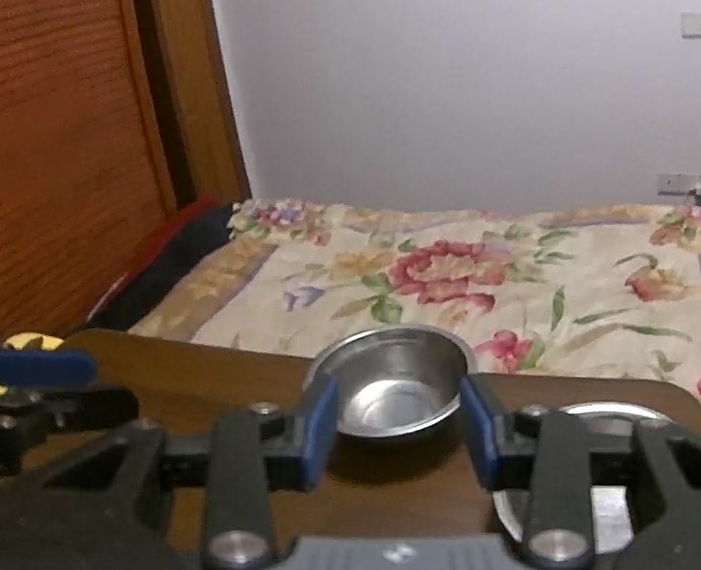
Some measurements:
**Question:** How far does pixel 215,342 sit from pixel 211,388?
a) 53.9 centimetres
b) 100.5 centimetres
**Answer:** a) 53.9 centimetres

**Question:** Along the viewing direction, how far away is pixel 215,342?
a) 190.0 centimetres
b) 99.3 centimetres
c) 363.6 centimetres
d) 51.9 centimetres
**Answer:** b) 99.3 centimetres

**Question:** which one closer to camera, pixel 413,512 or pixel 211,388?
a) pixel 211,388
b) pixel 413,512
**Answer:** b) pixel 413,512

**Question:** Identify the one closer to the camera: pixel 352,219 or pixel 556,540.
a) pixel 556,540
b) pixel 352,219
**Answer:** a) pixel 556,540

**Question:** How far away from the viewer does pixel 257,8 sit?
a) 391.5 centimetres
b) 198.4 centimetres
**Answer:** b) 198.4 centimetres

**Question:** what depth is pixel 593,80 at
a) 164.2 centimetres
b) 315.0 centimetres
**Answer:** a) 164.2 centimetres

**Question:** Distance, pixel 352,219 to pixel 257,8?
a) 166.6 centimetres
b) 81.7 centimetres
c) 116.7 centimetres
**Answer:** c) 116.7 centimetres

